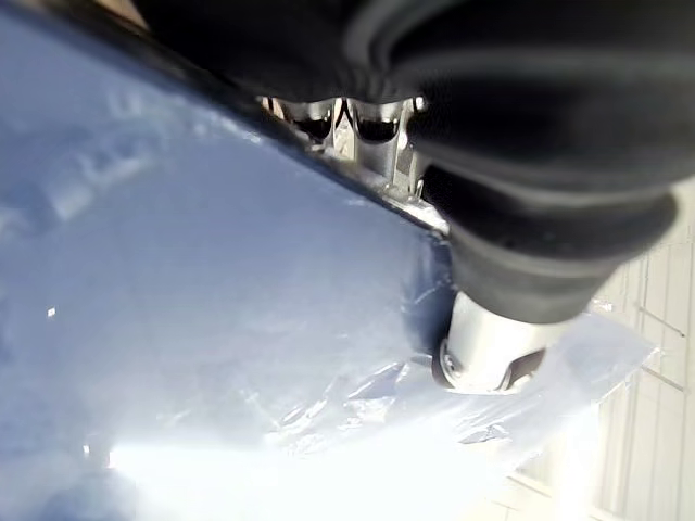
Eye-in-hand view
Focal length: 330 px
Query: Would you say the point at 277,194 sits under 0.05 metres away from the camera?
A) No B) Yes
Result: A
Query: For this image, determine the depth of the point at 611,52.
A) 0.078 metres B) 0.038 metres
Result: B
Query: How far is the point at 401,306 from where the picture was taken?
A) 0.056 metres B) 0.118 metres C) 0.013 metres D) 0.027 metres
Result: B
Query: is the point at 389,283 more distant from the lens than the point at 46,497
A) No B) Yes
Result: A
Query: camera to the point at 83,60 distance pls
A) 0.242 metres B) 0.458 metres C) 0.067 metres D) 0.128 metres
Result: C
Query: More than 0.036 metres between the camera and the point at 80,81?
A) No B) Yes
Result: B
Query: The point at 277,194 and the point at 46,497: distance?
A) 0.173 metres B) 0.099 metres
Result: A
